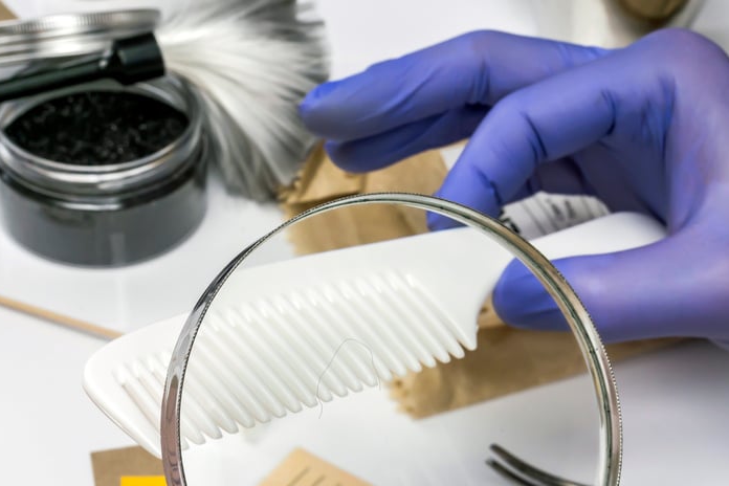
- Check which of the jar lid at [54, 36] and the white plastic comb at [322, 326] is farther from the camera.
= jar lid
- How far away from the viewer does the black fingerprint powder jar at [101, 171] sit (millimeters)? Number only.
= 481
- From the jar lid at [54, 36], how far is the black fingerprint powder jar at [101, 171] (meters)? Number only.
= 0.07
